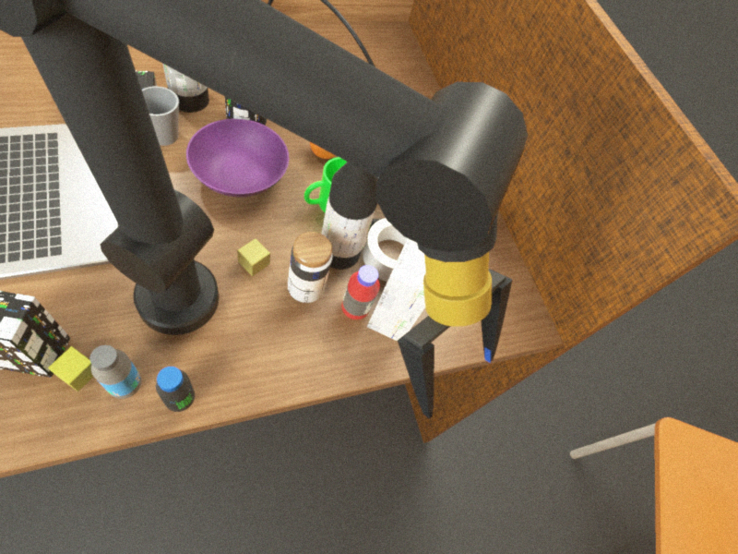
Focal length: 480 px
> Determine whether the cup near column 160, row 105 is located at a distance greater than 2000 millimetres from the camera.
No
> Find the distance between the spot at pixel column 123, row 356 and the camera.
Somewhere near 628 millimetres.
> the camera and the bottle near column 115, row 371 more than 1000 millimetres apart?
No
